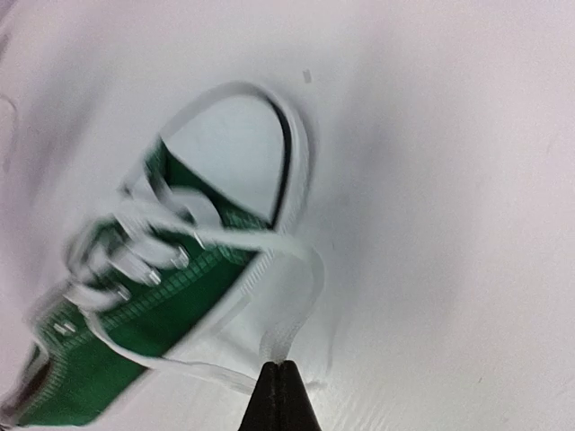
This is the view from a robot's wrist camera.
Query: Using depth, how far is the surface at (232, 140) from the surface at (287, 368)? (Unit: mm)
Result: 121 millimetres
Query: Using depth, how far is the surface at (440, 347) from the surface at (447, 158)? (Unit: mm)
Result: 98 millimetres
Query: Using depth, how far is the surface at (375, 184) from the surface at (505, 359)? (Unit: mm)
Result: 123 millimetres
Query: In this picture, how far from the camera is the surface at (505, 359)? (Unit: mm)
Result: 126 millimetres
Query: Report the depth value at the surface at (375, 184). (Unit: mm)
Result: 150 millimetres
Query: distance camera the surface at (447, 158)
(Unit: mm)
Result: 145 millimetres
Query: How far off is the surface at (232, 140) from whoever took this picture? (Unit: mm)
Result: 165 millimetres
Query: Depth estimate for the surface at (287, 368), please. (Unit: mm)
Result: 85 millimetres
